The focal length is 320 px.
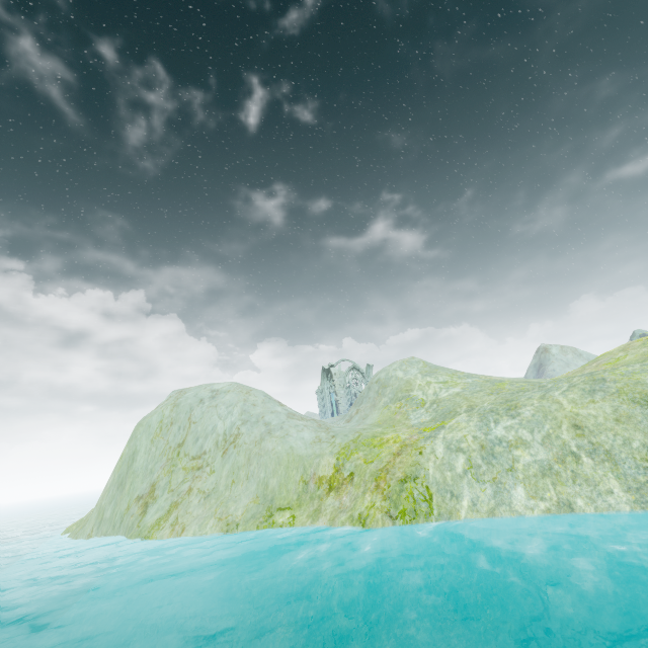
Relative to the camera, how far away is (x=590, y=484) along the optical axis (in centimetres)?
927

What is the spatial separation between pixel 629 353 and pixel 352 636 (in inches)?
919

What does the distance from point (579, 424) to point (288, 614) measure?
35.7 feet

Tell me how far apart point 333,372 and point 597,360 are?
103ft

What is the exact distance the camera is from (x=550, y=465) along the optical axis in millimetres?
10156

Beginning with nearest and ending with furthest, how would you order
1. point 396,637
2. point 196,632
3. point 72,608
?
point 396,637 < point 196,632 < point 72,608

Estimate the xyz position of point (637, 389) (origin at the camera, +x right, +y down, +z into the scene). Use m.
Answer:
(10.40, 2.17, 10.76)

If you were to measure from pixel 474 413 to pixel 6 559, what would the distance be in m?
41.9

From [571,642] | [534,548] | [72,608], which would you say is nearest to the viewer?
[571,642]

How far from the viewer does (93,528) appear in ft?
58.8

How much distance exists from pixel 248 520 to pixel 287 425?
512cm

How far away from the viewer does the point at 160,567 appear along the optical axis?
41.4ft

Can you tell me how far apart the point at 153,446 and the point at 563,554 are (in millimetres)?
20349

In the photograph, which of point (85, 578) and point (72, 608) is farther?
point (85, 578)

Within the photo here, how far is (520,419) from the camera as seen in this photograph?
11914 millimetres

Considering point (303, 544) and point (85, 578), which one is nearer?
point (303, 544)

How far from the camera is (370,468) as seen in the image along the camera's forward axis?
13.0 m

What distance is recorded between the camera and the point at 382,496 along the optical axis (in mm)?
11422

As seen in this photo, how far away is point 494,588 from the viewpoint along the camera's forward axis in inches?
322

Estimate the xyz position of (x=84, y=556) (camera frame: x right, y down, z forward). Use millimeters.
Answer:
(-12587, 12215, 17031)

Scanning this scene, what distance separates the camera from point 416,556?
31.2ft

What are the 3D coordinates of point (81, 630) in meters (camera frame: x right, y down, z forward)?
(-8.36, 10.56, 11.17)

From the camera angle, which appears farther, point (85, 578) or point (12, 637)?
point (85, 578)
